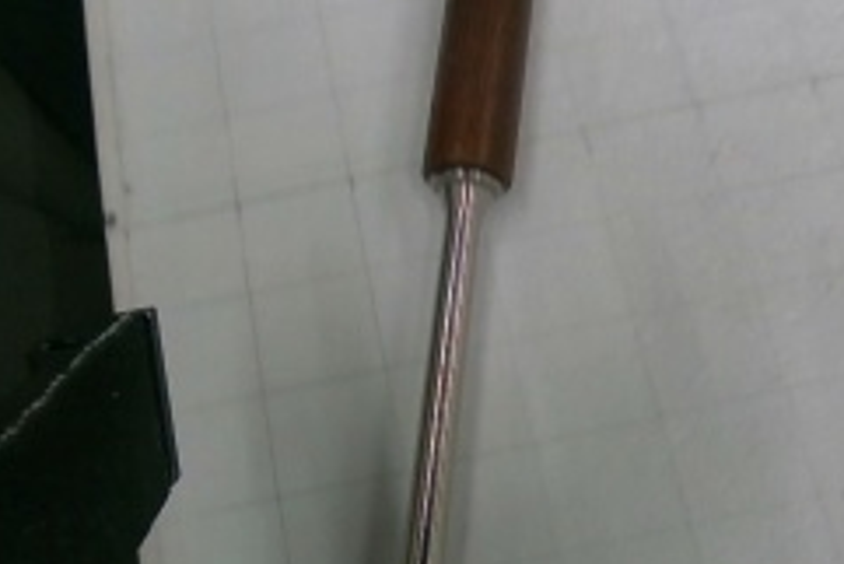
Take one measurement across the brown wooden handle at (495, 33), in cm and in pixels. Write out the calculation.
Physical size ≈ 1.6 cm
Edge pixels: (443, 27), (527, 37)
Apparent size = √((527 - 443)² + (37 - 27)²) = 85 px
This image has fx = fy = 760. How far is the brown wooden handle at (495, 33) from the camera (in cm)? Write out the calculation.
Depth = focal length · physical size / apparent size = 760 · 1.6 / 85 = 14.3 cm
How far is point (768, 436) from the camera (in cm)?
13.8
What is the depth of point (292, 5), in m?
0.164
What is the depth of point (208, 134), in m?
0.158
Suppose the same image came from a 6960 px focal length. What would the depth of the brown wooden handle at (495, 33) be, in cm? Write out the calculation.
Depth = focal length · physical size / apparent size = 6960 · 1.6 / 85 = 131.0 cm
